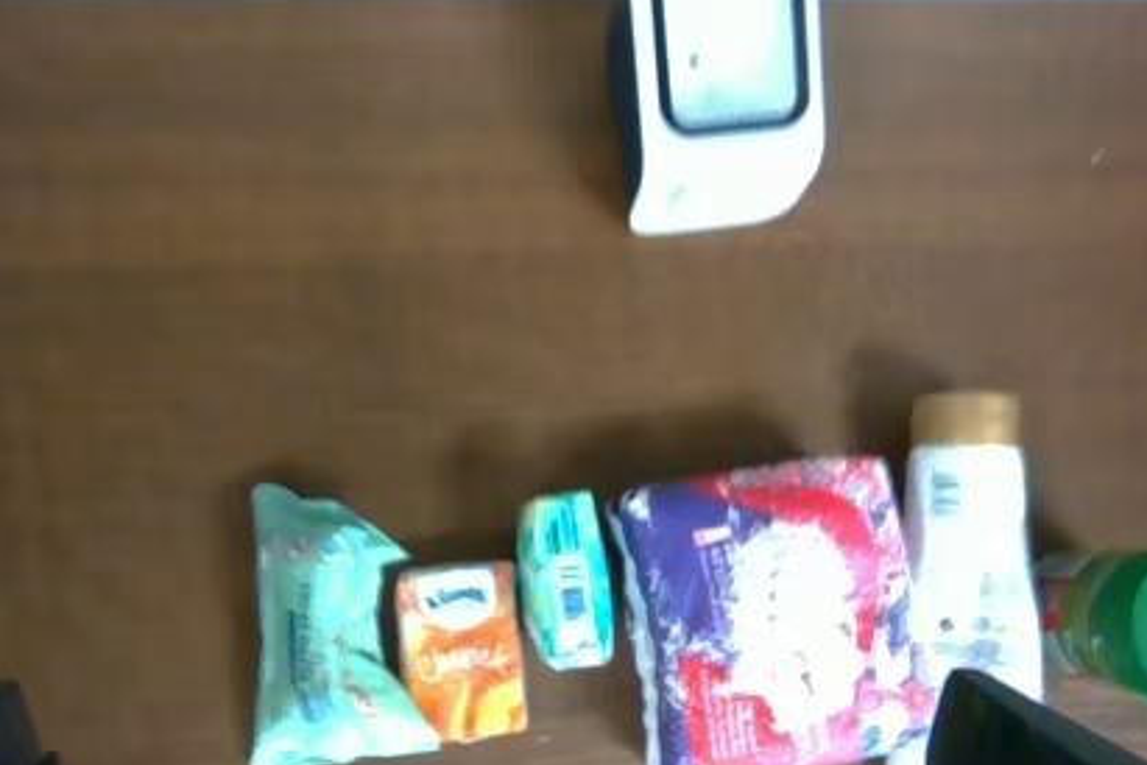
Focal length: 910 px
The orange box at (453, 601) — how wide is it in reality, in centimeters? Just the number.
5.3
